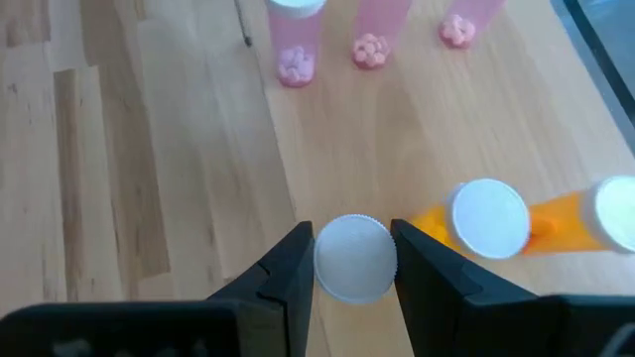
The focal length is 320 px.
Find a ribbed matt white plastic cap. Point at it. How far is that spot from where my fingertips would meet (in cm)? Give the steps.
Where the fingertips would meet: pixel (355, 233), depth ≈ 10.9 cm
Ribbed matt white plastic cap: pixel (609, 199), depth ≈ 10.8 cm
Forward = object depth - fingertip depth = 10.8 - 10.9 = -0.1 cm
Right of the fingertips ≈ 8.7 cm
Down from the fingertips ≈ -1.1 cm
Straight-line distance = √(forward² + right² + down²) = √((-0.1)² + 8.7² + (-1.1)²) = 8.8 cm
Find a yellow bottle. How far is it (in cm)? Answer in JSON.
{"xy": [582, 222], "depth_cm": 11.2}
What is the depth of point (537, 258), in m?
0.166
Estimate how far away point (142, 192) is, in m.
0.303
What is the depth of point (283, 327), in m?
0.059
